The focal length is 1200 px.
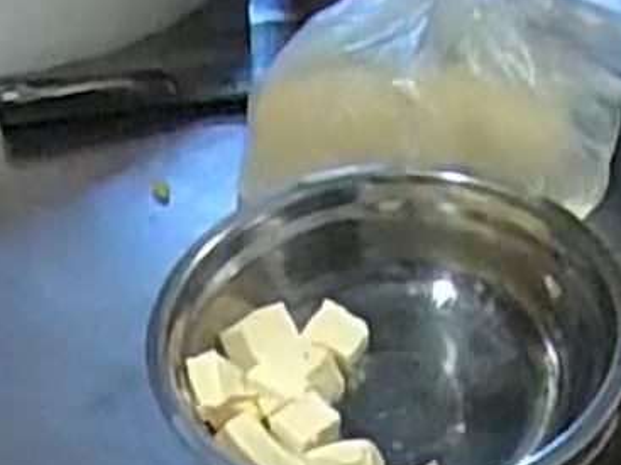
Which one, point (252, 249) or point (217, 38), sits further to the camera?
point (217, 38)

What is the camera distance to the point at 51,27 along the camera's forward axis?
2.691ft

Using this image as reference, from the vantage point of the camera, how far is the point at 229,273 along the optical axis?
574 mm

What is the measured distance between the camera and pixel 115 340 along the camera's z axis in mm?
596

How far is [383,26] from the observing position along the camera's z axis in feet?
1.941

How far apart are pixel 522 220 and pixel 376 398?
4.22 inches

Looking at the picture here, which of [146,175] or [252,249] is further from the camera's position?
[146,175]

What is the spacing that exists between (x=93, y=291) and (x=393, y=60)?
199 millimetres

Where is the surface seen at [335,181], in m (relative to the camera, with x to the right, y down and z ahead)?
(0.012, -0.025, 0.592)

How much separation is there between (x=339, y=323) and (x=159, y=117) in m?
0.240

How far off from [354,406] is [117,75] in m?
0.287

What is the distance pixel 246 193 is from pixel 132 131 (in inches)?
6.19

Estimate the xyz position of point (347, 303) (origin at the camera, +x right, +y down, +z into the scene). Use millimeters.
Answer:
(18, 36, 598)

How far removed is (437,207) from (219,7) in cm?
29.5

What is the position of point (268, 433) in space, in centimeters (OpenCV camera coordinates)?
(-1.9, 9.0, 52.9)

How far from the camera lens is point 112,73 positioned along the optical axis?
2.429 ft

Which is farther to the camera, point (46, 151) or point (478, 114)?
point (46, 151)

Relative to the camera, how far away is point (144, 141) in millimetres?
750

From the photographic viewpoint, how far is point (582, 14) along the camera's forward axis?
23.02 inches

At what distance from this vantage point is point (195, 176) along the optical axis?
69.3 cm

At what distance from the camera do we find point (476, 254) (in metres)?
0.576
